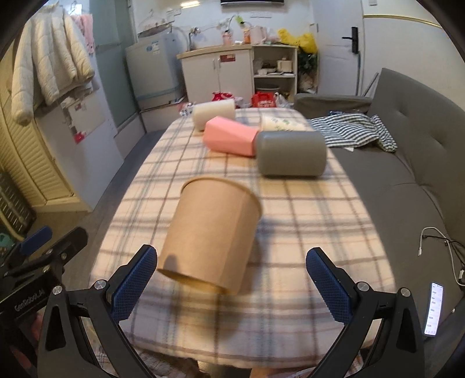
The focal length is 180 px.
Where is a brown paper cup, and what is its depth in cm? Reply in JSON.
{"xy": [209, 240], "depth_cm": 12.6}
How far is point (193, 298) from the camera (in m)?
0.158
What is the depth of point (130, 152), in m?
1.526
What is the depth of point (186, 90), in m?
1.741
